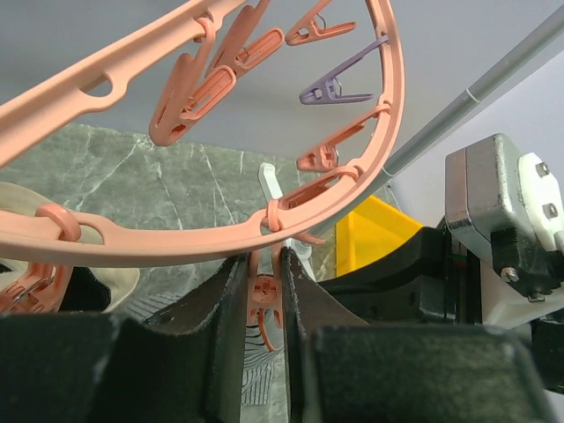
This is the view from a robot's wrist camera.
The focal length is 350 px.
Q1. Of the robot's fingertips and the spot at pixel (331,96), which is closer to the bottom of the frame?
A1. the robot's fingertips

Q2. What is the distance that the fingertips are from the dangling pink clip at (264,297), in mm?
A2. 21 mm

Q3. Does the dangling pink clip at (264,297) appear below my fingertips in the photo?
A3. yes

